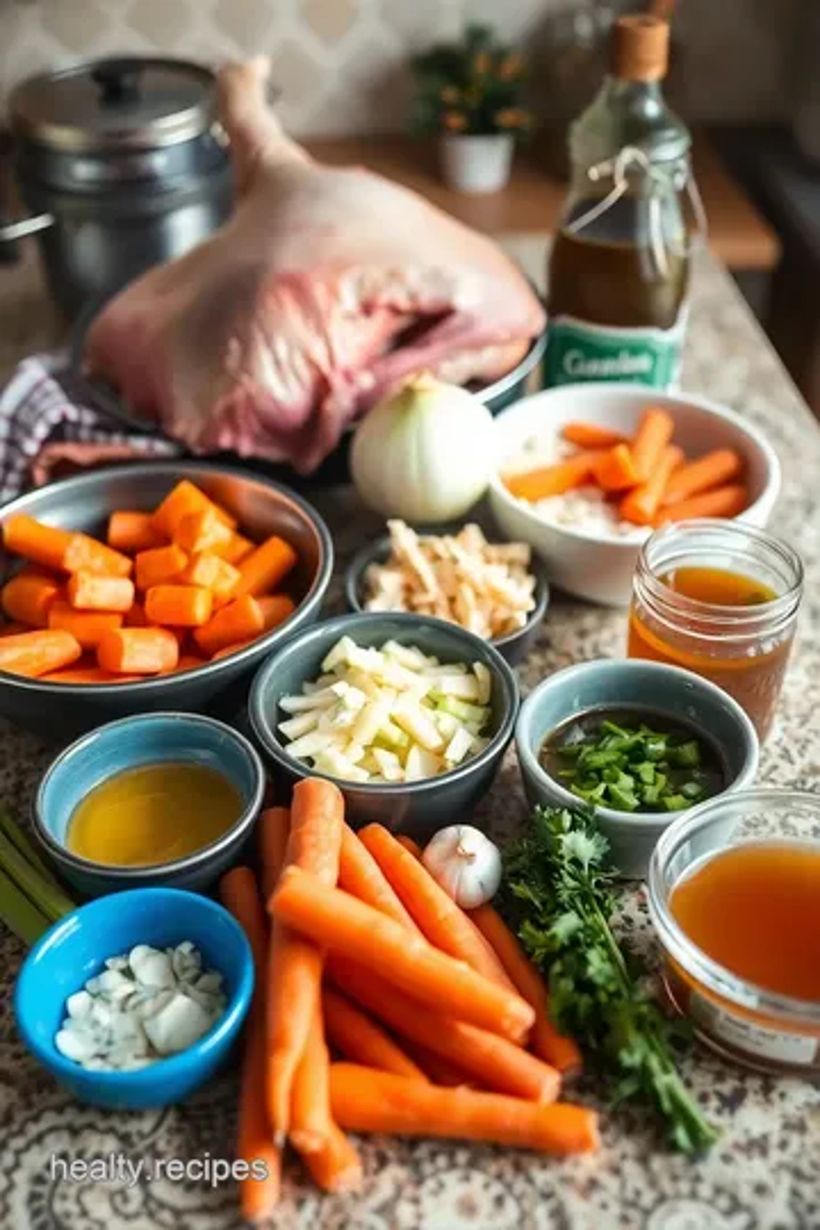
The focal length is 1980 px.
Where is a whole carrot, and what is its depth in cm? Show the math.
Location: (294, 946)
Opposite edges: (276, 1137), (317, 777)
Apparent size = sqrt((317 - 276)^2 + (1137 - 777)^2) = 362 px
True size ≈ 16.3 cm
Distance from the camera = focal length * true size / apparent size = 1980 * 16.3 / 362 = 89.2 cm
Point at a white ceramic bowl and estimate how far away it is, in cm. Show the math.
Location: (620, 413)
Opposite edges: (497, 520), (755, 429)
Apparent size = sqrt((755 - 497)^2 + (520 - 429)^2) = 274 px
True size ≈ 16.3 cm
Distance from the camera = focal length * true size / apparent size = 1980 * 16.3 / 274 = 117.8 cm
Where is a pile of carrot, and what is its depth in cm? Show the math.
Location: (381, 1007)
Opposite edges: (263, 816), (550, 1153)
Apparent size = sqrt((550 - 263)^2 + (1153 - 816)^2) = 443 px
True size ≈ 19.9 cm
Distance from the camera = focal length * true size / apparent size = 1980 * 19.9 / 443 = 88.9 cm
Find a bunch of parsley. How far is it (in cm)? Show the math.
Location: (597, 969)
Opposite edges: (534, 818), (684, 1151)
Apparent size = sqrt((684 - 534)^2 + (1151 - 818)^2) = 365 px
True size ≈ 16.6 cm
Distance from the camera = focal length * true size / apparent size = 1980 * 16.6 / 365 = 90.0 cm
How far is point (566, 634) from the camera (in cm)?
114.8
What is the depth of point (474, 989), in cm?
87.9
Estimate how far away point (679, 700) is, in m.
1.015
